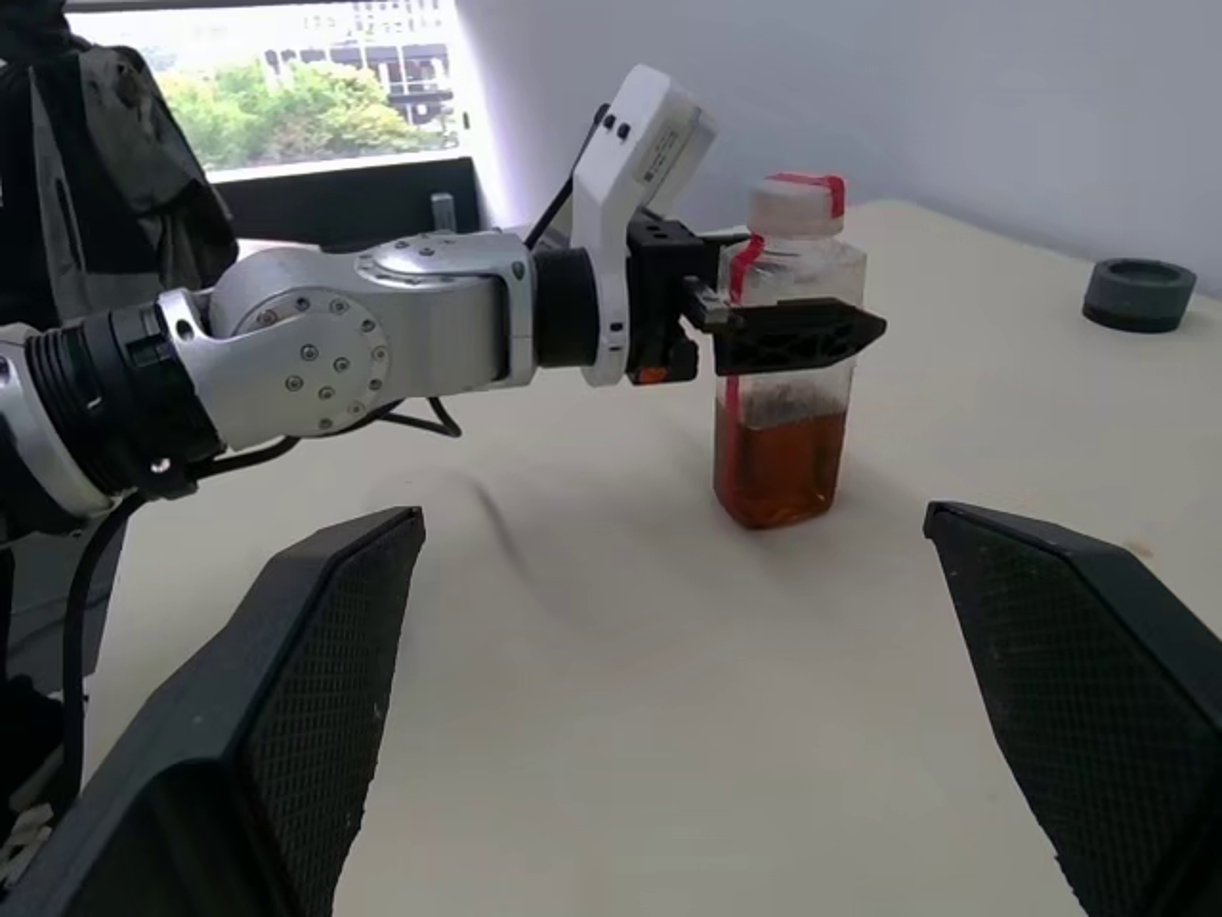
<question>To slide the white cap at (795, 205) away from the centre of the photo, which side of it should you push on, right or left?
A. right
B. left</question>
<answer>B.</answer>
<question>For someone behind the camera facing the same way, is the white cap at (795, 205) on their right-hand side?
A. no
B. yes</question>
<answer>B.</answer>
